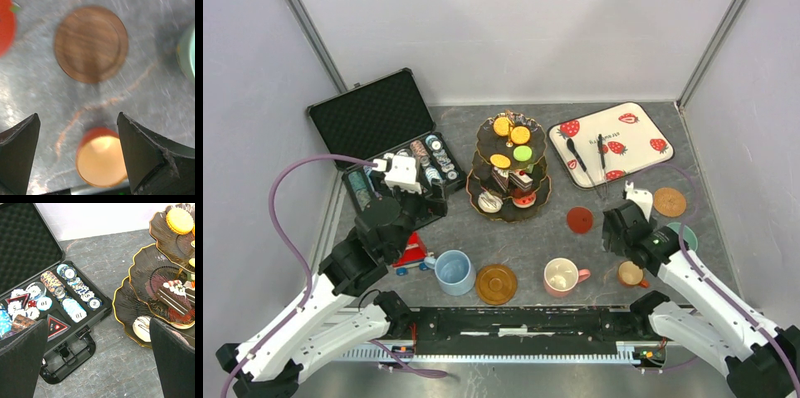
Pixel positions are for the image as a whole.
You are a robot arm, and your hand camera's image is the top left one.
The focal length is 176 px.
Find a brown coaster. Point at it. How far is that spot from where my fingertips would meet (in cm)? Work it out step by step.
Where the fingertips would meet: pixel (78, 117), depth ≈ 15.0 cm
Brown coaster: pixel (91, 42), depth ≈ 20.7 cm
Ahead = object depth - fingertip depth = 20.7 - 15.0 = 5.7 cm
Right of the fingertips ≈ 1.4 cm
Down from the fingertips ≈ -8.2 cm
Distance = √(ahead² + right² + down²) = √(5.7² + 1.4² + (-8.2)²) = 10.1 cm
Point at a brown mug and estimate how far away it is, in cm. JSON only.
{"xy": [102, 160], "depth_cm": 22.1}
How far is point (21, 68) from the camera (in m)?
0.213
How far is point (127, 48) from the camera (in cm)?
21.2
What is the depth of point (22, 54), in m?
0.210
